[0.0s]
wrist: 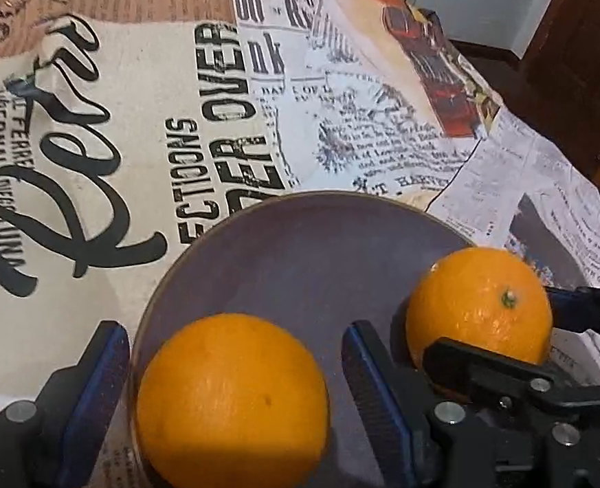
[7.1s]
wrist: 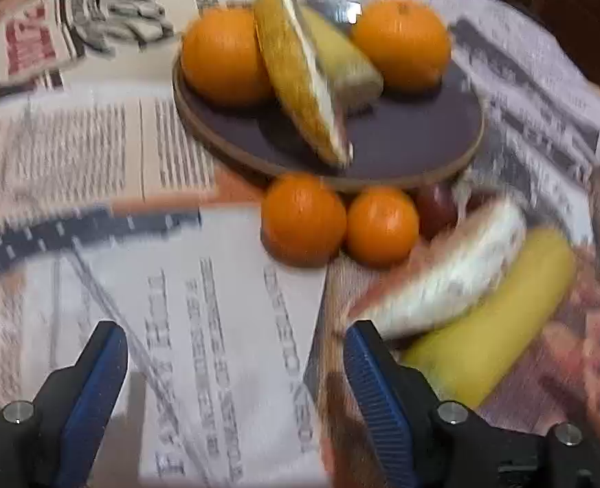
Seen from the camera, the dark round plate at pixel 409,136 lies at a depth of 24 centimetres.
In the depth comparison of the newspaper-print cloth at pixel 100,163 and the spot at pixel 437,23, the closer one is the newspaper-print cloth at pixel 100,163.
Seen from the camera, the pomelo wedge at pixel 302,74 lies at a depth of 18 centimetres.
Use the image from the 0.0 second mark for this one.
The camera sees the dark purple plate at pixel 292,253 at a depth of 20 centimetres.
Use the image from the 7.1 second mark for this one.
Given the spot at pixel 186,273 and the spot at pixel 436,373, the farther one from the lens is the spot at pixel 186,273.
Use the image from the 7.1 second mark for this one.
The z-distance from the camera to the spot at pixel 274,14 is 18 centimetres.
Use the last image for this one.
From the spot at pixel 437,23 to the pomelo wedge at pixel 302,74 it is 12 centimetres.
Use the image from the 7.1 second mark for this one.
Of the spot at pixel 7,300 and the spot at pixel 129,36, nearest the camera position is the spot at pixel 7,300.
